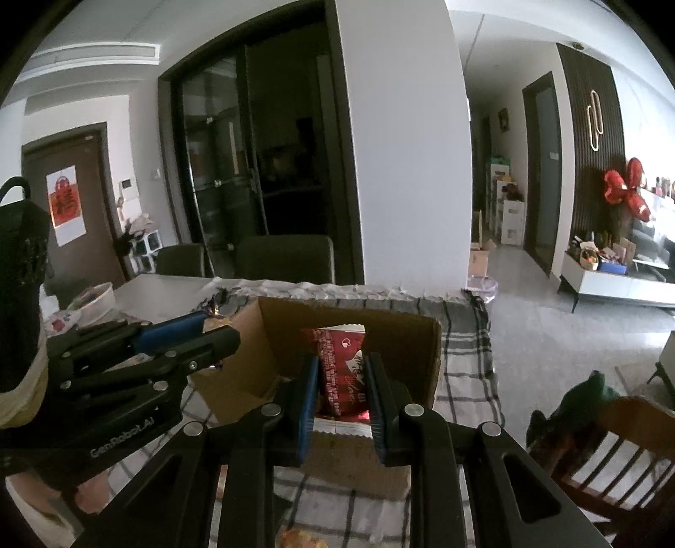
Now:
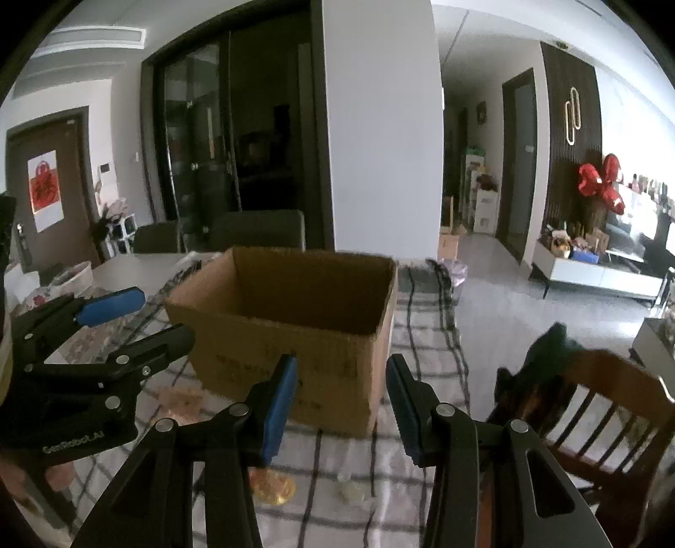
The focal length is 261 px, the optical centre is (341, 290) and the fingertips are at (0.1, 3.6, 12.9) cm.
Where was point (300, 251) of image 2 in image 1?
[333, 302]
